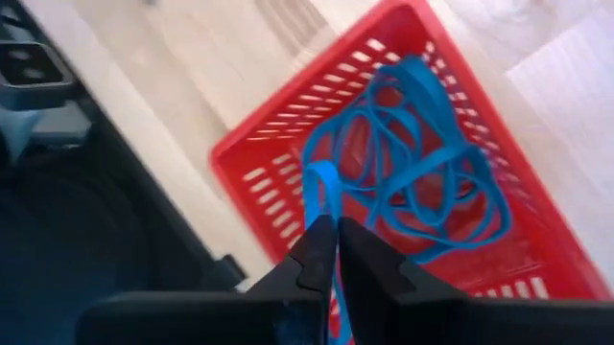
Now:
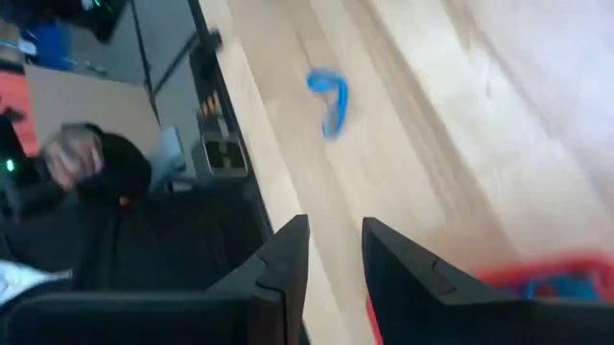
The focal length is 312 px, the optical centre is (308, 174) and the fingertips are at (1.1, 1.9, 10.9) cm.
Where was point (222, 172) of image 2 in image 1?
[30, 85]
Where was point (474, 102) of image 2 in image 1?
out of view
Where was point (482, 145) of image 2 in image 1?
out of view
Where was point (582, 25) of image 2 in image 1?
out of view
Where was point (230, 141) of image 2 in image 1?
[30, 43]
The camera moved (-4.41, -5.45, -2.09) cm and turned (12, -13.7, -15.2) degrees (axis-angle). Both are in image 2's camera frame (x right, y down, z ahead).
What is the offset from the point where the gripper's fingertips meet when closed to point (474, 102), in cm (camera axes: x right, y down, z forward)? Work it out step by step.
Match in image 1: out of view, so can't triangulate
Depth ≈ 19.5 cm
Right of the camera = (x - centre x) × depth / focal length = (474 - 308) × 19.5 / 312 = 10.4 cm
Down from the camera = (y - centre y) × depth / focal length = (102 - 174) × 19.5 / 312 = -4.5 cm
From the fingertips = (right, down, depth) - fingertips = (10.4, -4.5, 19.5) - (1.1, 1.9, 10.9) = (9.3, -6.4, 8.6) cm
Would closing now pinch that exact spot? no
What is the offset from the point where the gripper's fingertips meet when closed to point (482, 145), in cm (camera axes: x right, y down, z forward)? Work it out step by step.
Match in image 1: out of view, so can't triangulate
Depth ≈ 19.2 cm
Right of the camera = (x - centre x) × depth / focal length = (482 - 308) × 19.2 / 312 = 10.7 cm
Down from the camera = (y - centre y) × depth / focal length = (145 - 174) × 19.2 / 312 = -1.8 cm
From the fingertips = (right, down, depth) - fingertips = (10.7, -1.8, 19.2) - (1.1, 1.9, 10.9) = (9.6, -3.7, 8.3) cm
Would closing now pinch that exact spot? no
